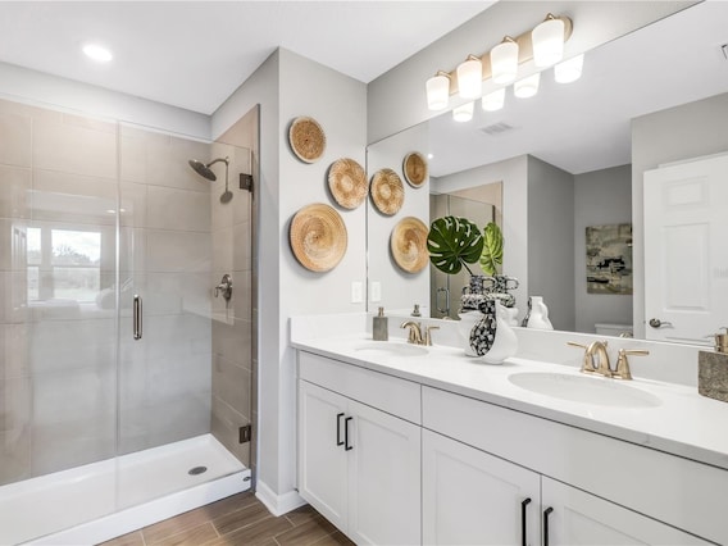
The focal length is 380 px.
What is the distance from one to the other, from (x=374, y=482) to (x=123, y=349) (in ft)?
5.64

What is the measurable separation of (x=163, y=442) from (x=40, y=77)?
2.34 m

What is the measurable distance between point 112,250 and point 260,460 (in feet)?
4.93

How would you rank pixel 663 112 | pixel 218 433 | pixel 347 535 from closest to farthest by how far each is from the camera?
pixel 663 112
pixel 347 535
pixel 218 433

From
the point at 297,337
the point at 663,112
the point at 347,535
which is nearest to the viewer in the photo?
the point at 663,112

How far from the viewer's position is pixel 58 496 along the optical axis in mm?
1999

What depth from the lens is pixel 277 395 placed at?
2.00 metres

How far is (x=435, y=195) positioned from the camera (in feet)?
6.69

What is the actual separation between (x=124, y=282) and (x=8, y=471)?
46.5 inches

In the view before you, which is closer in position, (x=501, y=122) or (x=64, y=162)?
(x=501, y=122)

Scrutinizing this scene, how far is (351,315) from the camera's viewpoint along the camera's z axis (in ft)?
7.35

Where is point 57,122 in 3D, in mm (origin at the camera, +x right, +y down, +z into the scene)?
(-1709, -837, 2031)

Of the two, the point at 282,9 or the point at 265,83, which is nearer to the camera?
the point at 282,9

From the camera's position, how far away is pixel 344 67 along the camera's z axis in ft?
7.19

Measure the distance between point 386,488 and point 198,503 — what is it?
122 centimetres

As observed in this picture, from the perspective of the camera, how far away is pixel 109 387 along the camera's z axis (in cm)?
227

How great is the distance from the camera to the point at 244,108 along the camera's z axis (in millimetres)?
2362

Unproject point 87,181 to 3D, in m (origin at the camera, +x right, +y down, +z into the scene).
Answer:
(-1.61, -0.53, 2.13)

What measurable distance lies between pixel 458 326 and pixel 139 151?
2.05m

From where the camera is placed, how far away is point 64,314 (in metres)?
2.13

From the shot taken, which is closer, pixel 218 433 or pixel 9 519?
pixel 9 519

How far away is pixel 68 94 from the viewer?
227 cm

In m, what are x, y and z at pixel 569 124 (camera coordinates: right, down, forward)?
(0.81, -0.59, 1.54)
